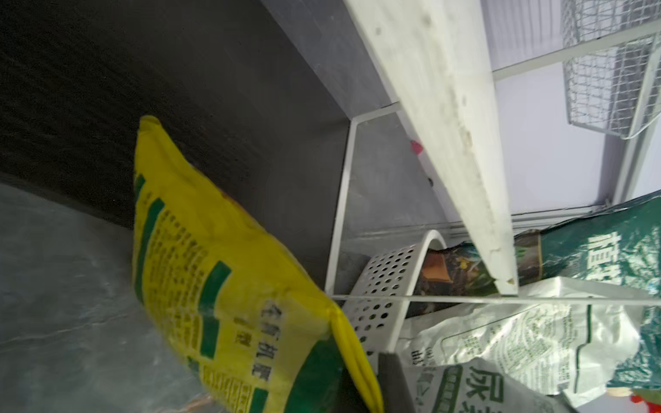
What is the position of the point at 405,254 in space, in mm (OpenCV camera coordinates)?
(86, 51, 316)

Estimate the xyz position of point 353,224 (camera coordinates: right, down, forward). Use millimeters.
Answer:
(31, 20, 351)

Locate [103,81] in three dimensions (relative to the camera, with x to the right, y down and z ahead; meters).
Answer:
(-0.112, -0.059, 0.160)

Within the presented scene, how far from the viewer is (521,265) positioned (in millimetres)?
274

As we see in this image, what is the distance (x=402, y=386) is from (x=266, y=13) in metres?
0.288

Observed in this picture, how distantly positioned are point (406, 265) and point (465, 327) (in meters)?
0.076

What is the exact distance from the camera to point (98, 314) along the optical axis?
15.3 centimetres

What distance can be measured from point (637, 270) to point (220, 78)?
418 millimetres

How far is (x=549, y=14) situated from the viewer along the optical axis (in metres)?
0.375

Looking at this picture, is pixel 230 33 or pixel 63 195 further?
pixel 230 33

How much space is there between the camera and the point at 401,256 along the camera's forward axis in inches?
12.55

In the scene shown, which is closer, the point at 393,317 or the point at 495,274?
the point at 495,274

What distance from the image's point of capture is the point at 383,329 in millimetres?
228

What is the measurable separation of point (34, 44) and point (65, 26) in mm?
16

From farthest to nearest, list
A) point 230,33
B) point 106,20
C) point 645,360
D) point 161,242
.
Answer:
1. point 645,360
2. point 230,33
3. point 106,20
4. point 161,242

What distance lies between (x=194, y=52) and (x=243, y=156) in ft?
0.224

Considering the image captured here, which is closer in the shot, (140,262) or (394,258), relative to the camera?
(140,262)

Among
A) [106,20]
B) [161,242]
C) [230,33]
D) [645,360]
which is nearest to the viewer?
[161,242]

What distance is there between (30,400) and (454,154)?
0.609ft

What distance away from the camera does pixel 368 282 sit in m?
0.310

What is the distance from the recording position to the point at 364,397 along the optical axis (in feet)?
0.223

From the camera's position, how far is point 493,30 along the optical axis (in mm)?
407

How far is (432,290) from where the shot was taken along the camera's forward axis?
30.9cm
